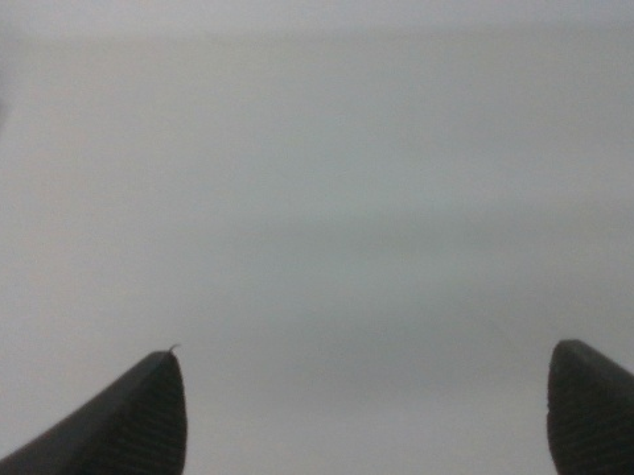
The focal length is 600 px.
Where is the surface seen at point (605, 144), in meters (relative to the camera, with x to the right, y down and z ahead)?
(0.236, -0.076, 0.478)

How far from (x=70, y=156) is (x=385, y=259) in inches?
10.50

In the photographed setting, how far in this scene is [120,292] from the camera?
391 millimetres

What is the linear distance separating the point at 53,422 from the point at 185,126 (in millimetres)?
264

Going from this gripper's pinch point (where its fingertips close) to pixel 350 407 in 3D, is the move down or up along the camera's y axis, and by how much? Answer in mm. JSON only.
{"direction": "down", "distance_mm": 66}

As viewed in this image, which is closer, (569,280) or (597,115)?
(569,280)

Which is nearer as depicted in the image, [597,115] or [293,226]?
[293,226]

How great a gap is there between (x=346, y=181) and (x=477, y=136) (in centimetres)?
12.3

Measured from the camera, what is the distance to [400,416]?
328 mm

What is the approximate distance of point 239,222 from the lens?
429mm

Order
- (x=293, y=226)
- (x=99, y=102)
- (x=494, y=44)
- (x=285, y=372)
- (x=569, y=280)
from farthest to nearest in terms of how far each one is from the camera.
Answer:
1. (x=494, y=44)
2. (x=99, y=102)
3. (x=293, y=226)
4. (x=569, y=280)
5. (x=285, y=372)

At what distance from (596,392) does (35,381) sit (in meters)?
0.334

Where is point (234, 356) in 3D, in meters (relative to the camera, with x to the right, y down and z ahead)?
(-0.049, 0.071, 0.356)

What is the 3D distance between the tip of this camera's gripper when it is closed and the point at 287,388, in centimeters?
23.3

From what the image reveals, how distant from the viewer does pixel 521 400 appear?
1.084 feet

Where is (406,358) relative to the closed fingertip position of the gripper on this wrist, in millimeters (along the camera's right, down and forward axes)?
(42, 42, 233)

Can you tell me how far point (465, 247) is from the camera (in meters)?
0.407

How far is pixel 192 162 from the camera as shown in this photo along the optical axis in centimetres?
47.7

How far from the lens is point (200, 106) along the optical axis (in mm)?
530

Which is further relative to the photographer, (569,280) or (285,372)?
(569,280)

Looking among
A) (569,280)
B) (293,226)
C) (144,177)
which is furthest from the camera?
(144,177)

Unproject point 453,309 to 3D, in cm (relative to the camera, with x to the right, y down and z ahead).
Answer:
(8.6, 4.5, 37.2)

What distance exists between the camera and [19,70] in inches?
22.87

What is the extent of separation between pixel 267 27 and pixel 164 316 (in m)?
0.328

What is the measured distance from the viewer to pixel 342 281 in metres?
0.390

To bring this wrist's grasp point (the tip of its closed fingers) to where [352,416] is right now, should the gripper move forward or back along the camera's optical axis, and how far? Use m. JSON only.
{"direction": "forward", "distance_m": 0.212}

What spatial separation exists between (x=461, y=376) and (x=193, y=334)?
162 mm
